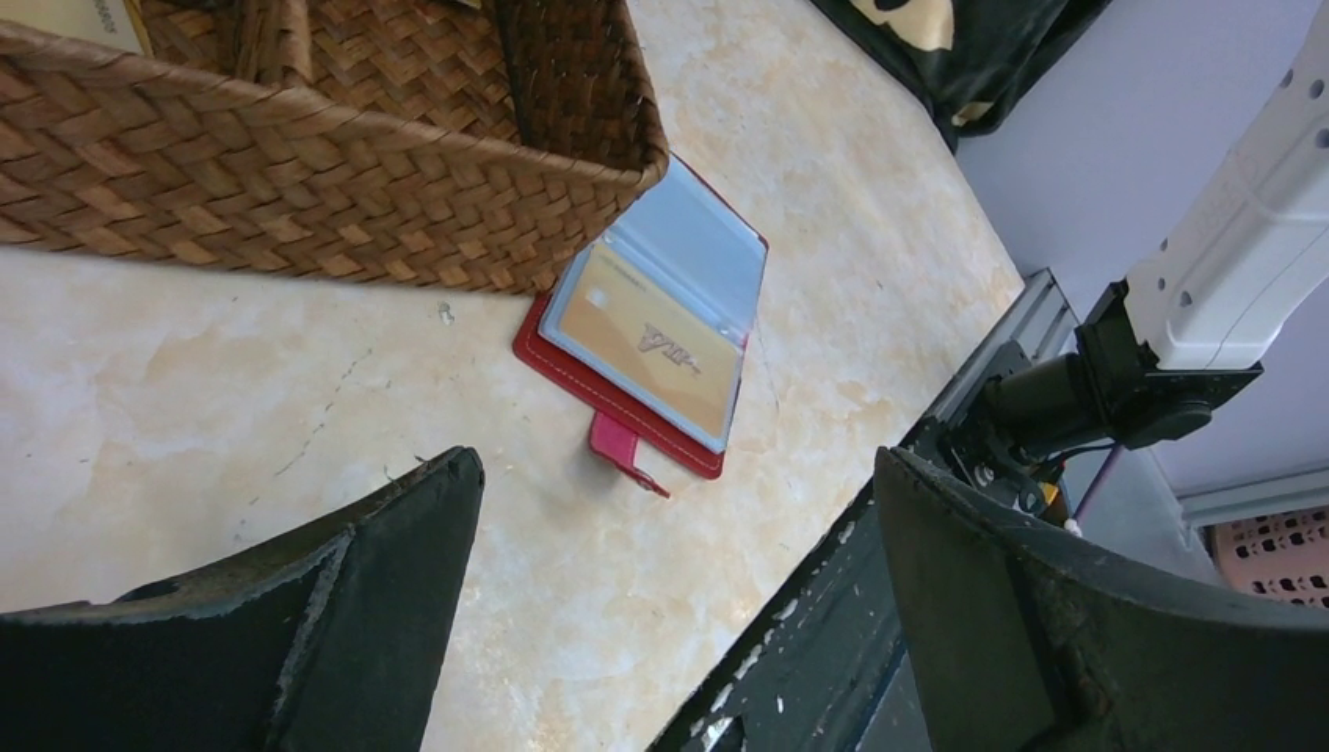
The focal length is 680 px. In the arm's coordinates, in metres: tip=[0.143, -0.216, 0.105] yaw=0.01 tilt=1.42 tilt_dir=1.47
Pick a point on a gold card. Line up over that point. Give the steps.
Gold card: pixel (643, 336)
Going straight down, the gripper lands at: (488, 556)
Error right in the picture ≈ 0.049 m
Error up in the picture ≈ 0.099 m
Picture right, in the arm's axes = (cos(yaw), sin(yaw)) = (cos(0.01), sin(0.01)) = (1.000, 0.010)
Picture up, in the arm's axes = (-sin(yaw), cos(yaw)) = (-0.010, 1.000)
Move = error right × picture right + error up × picture up = 0.049 × (1.000, 0.010) + 0.099 × (-0.010, 1.000) = (0.048, 0.099) m
Goal = tip + move = (0.143, -0.216) + (0.048, 0.099) = (0.191, -0.117) m
Length of the move = √(0.048² + 0.099²) = 0.110 m
Lined up to begin with (within 0.02 m)? 0.110 ≥ 0.02, so no
